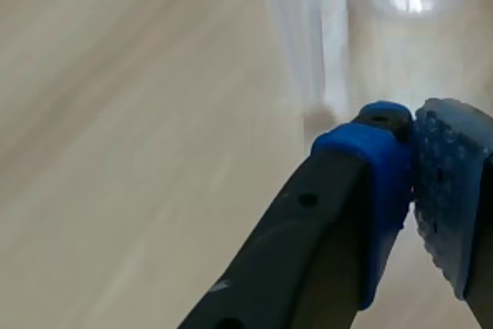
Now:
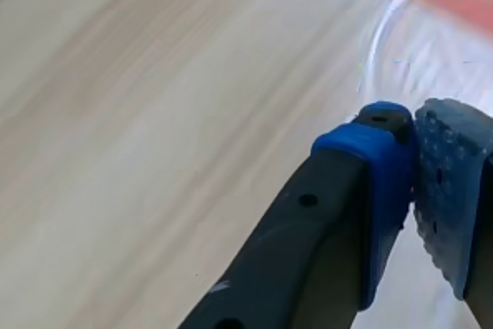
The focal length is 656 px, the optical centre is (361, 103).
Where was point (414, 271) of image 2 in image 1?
[319, 27]
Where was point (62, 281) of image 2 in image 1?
[64, 42]
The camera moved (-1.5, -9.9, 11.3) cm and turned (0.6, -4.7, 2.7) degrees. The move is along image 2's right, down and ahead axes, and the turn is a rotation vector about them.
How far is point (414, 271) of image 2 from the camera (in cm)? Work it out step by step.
In image 1: (319, 27)
Lens distortion: small
Corrected for the turn = (319, 27) rotated by (-0.6, 4.7, -2.7) degrees = (370, 35)
Disparity in y = 35 - 271 = -236 px
Pixels from centre = 35 - 103 = -68 px
Depth = (focal length · move down - pixels from centre · move ahead) / disparity = (656 · (-9.9) - (-68) · 11.3) / (-236) = (-6494.4 - (-768.4)) / (-236) = -5726 / (-236) = 24.3 cm
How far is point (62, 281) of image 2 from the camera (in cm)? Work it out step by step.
In image 1: (64, 42)
Lens distortion: small
Corrected for the turn = (64, 42) rotated by (-0.6, 4.7, -2.7) degrees = (125, 63)
Disparity in y = 63 - 281 = -218 px
Pixels from centre = 63 - 103 = -40 px
Depth = (focal length · move down - pixels from centre · move ahead) / disparity = (656 · (-9.9) - (-40) · 11.3) / (-218) = (-6494.4 - (-452)) / (-218) = -6042.4 / (-218) = 27.7 cm
